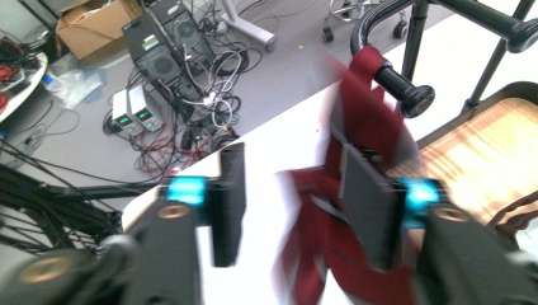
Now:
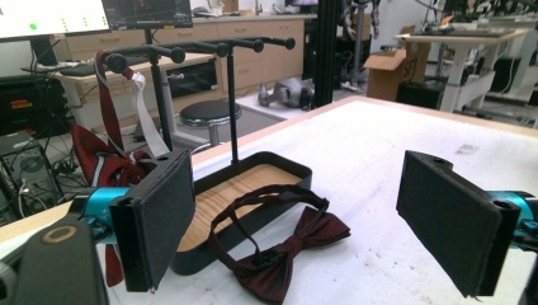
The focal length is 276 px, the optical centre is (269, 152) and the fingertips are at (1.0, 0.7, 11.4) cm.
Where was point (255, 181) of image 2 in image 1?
[502, 134]
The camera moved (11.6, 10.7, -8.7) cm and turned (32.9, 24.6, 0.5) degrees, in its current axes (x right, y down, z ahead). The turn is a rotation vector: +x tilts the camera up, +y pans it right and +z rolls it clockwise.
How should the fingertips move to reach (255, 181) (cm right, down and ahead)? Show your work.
In image 1: (502, 134)
Lens distortion: small
Corrected for the turn = (502, 134) rotated by (-32.9, -24.6, -0.5) degrees = (360, 291)
Parallax in y = 291 - 181 = 110 px
Pixels from centre = 291 - 152 = 139 px
Depth = (focal length * move down - pixels from centre * move ahead) / parallax = (276 * 10.7 - 139 * (-8.7)) / 110 = (2953.2 - (-1209.3)) / 110 = 4162.5 / 110 = 37.8 cm
Right of the camera = (x - centre x) * depth / focal length = (255 - 269) * 37.8 / 276 = -1.9 cm
Down from the camera = (y - centre y) * depth / focal length = (181 - 152) * 37.8 / 276 = 4.0 cm
Offset = (right, down, depth) - fingertips = (-1.9, 4.0, 37.8) - (1.0, 0.7, 11.4) = (-2.9, 3.3, 26.4) cm
Between the fingers? no
